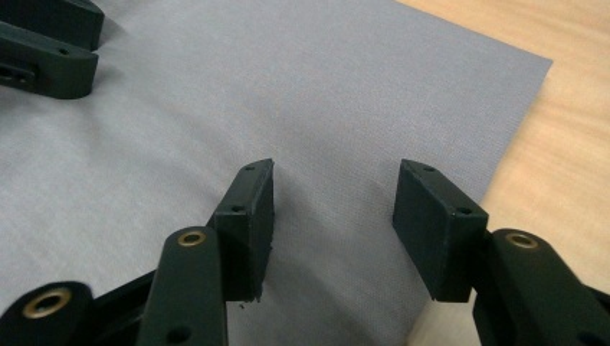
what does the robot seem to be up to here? it looks like it's getting ready to handle or fold some cloth, though nothing is in its grip yet.
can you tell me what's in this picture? two dark gripper fingers are open over a grey cloth spread on a light wood surface, with another dark mechanical part at the top left.
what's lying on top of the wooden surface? a piece of grey fabric is lying on the wooden surface.
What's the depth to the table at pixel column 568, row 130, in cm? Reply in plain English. The table at pixel column 568, row 130 appears at a camera distance of 12.9 centimeters.
